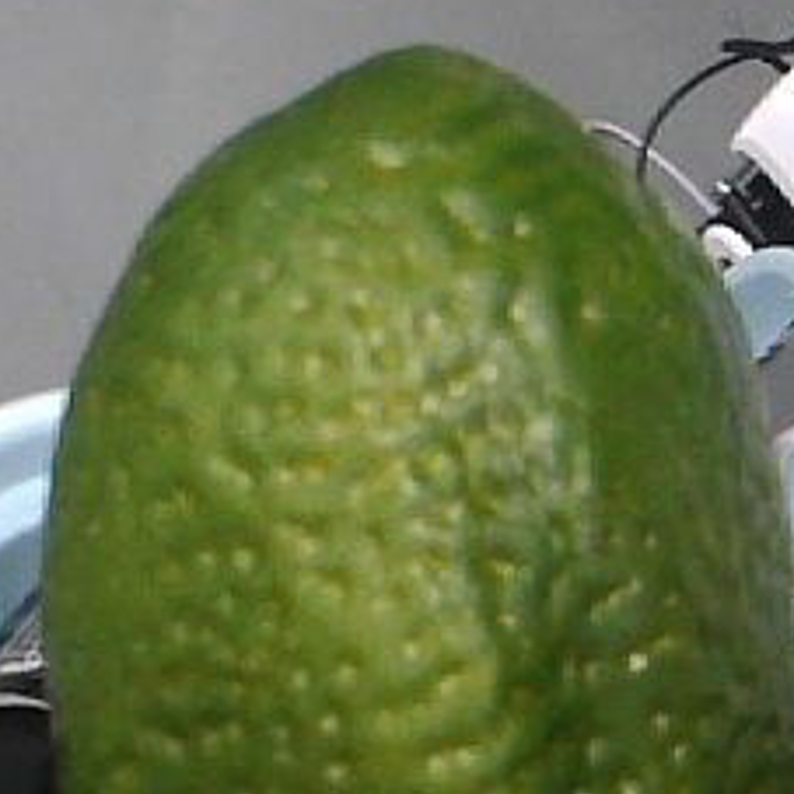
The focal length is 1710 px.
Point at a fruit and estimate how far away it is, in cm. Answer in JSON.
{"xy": [421, 634], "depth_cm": 9.5}
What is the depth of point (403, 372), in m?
0.098
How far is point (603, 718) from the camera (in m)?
0.097
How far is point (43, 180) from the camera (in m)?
1.524
